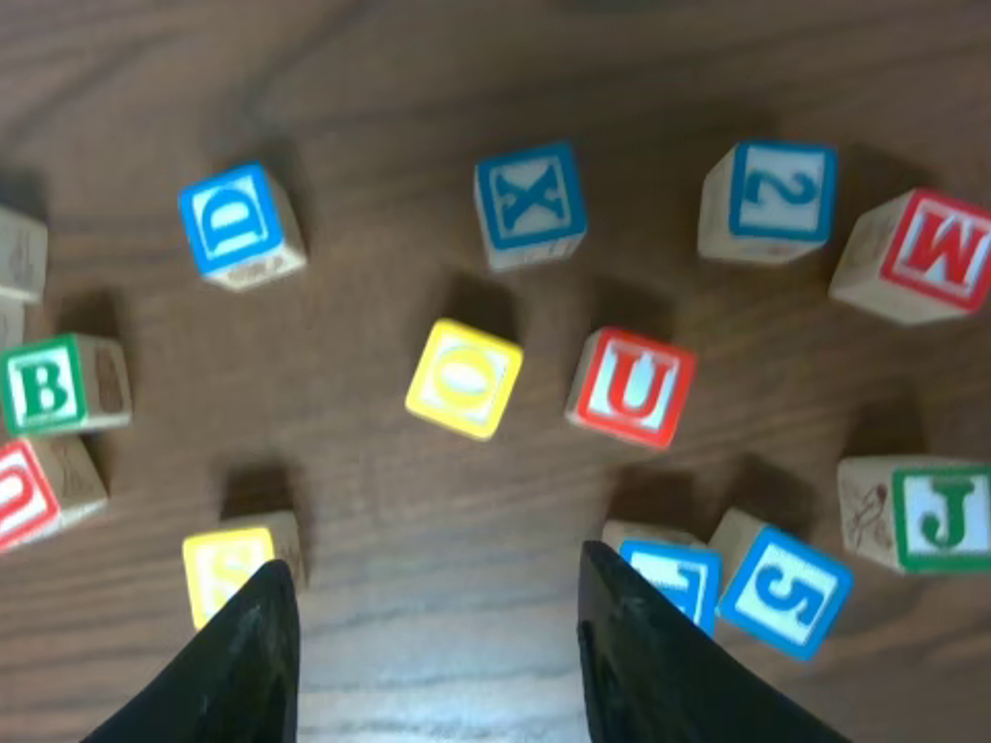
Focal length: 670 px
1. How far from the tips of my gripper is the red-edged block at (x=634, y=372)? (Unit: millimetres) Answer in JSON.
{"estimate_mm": 134}
